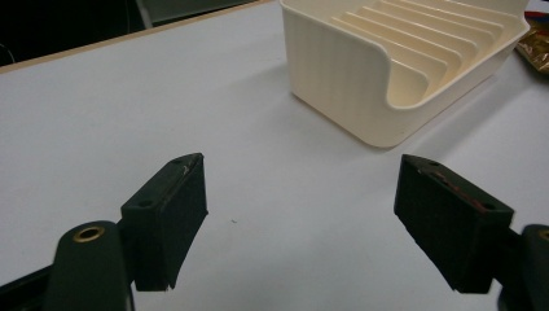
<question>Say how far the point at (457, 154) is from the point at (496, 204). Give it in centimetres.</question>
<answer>19.6 centimetres</answer>
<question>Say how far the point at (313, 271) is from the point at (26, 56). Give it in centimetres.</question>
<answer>192.8 centimetres</answer>
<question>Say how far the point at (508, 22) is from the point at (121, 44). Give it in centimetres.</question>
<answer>46.3 centimetres</answer>
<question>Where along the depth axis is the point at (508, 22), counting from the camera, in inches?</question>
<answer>11.0 inches</answer>
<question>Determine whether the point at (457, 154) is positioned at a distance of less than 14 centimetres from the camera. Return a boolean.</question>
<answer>False</answer>
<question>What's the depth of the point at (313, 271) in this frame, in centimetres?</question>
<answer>16.9 centimetres</answer>
